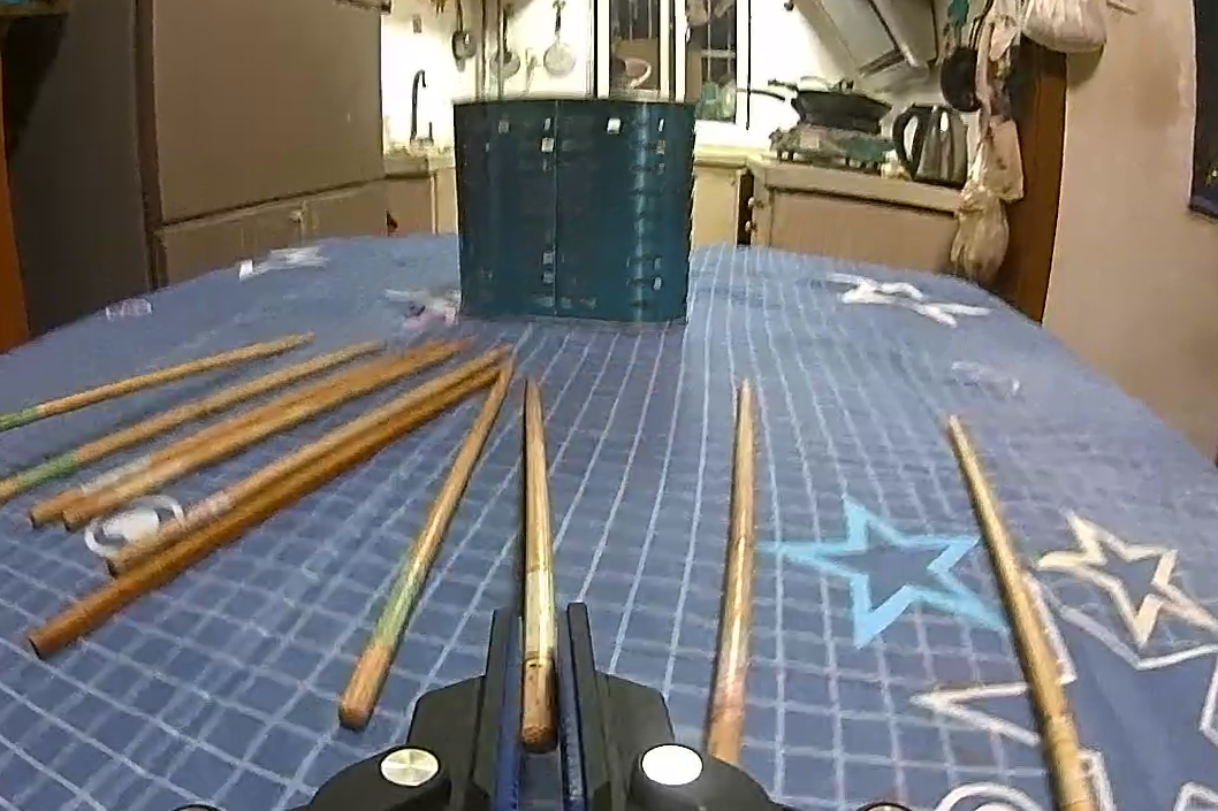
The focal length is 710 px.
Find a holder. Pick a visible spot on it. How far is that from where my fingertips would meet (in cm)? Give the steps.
Where the fingertips would meet: at (539, 636), depth: about 12.9 cm
Holder: at (575, 211), depth: about 39.7 cm
Ahead = object depth - fingertip depth = 39.7 - 12.9 = 26.8 cm
Right of the fingertips: about 2.3 cm
Down from the fingertips: about -16.9 cm
Total distance = sqrt(ahead^2 + right^2 + down^2) = sqrt(26.8^2 + 2.3^2 + (-16.9)^2) = 31.8 cm
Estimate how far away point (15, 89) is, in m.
0.817
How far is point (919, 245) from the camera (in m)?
1.393
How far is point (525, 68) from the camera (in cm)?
315.7
